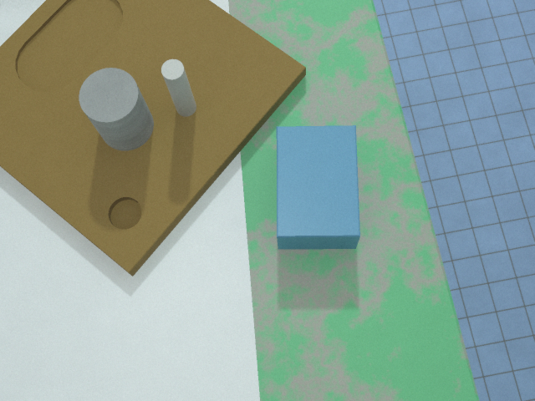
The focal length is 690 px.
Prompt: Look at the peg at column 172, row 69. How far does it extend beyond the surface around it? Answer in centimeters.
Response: 5.4 centimetres.

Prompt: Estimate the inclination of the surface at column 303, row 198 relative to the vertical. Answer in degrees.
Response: 90°.

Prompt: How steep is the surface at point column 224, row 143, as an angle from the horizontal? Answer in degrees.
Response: 0°.

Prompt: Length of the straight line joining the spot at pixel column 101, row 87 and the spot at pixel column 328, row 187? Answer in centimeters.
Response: 14.9 centimetres.

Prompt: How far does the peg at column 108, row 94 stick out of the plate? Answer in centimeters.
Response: 4.7 centimetres.

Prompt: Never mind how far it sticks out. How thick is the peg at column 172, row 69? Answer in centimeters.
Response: 1.4 centimetres.

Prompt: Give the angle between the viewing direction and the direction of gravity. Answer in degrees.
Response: 17°.

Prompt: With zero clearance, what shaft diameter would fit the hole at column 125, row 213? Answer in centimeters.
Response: 2.2 centimetres.

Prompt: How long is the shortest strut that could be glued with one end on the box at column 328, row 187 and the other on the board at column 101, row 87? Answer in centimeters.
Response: 1.7 centimetres.

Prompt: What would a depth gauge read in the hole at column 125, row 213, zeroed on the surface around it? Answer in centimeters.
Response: 0.6 centimetres.

